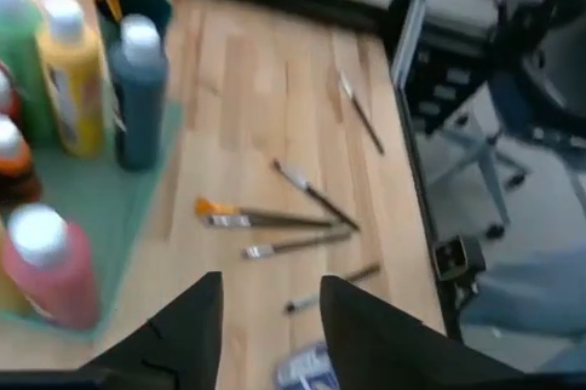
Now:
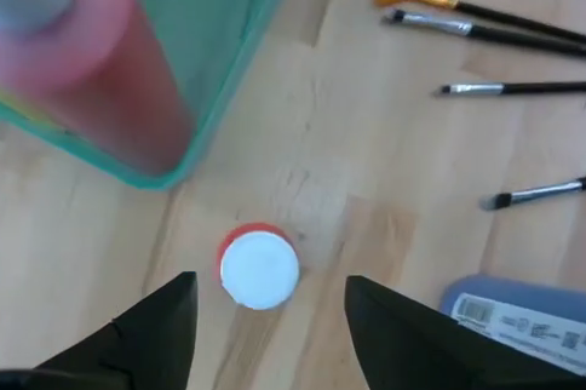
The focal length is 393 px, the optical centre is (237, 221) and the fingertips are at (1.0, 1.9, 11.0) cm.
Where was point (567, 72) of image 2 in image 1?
[302, 236]
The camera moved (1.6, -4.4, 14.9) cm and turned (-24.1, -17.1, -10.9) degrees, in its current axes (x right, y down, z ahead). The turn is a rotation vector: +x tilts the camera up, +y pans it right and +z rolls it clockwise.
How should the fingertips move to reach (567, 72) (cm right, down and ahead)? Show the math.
Same point in image 1: (302, 236)
Lens distortion: small
Without the rotation = (302, 236) rotated by (24.1, 17.1, 10.9) degrees = (457, 83)
Disparity in x = 457 − 567 = -110 px
Pixels from centre = 457 − 237 = 220 px
Depth = (focal length × move right − pixels from centre × move ahead) / disparity = (393 × 1.6 − 220 × 14.9) / (-110) = (628.8 − 3278) / (-110) = -2649.2 / (-110) = 24.1 cm
Right of the camera ≈ 20.5 cm
Down from the camera ≈ -9.3 cm
From the fingertips = (right, down, depth) − fingertips = (20.5, -9.3, 24.1) − (1.0, 1.9, 11.0) = (19.5, -11.2, 13.1) cm
Between the fingers? no
